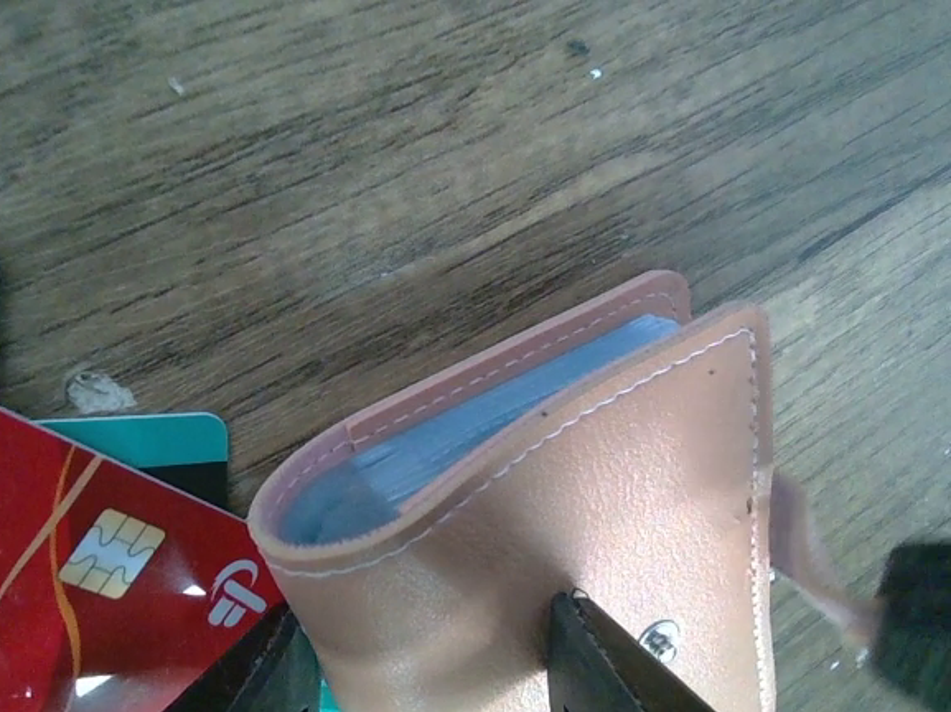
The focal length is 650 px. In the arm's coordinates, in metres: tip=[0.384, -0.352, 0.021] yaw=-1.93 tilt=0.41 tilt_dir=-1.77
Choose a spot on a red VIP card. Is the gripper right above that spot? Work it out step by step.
Red VIP card: at (70, 589)
Spot straight below the gripper: (434, 636)
Offset right in the image ~ -0.045 m
Offset up in the image ~ 0.017 m
Image right, in the arm's axes = (cos(yaw), sin(yaw)) = (cos(-1.93), sin(-1.93)) = (-0.352, -0.936)
Image up, in the arm's axes = (-sin(yaw), cos(yaw)) = (0.936, -0.352)
Move = offset right * image right + offset up * image up = -0.045 * (-0.352, -0.936) + 0.017 * (0.936, -0.352) = (0.032, 0.036) m
New position = tip + move = (0.384, -0.352) + (0.032, 0.036) = (0.416, -0.316) m
Length of the move = sqrt(0.032**2 + 0.036**2) = 0.048 m
Lined up (within 0.02 m)? 0.048 >= 0.02, so no
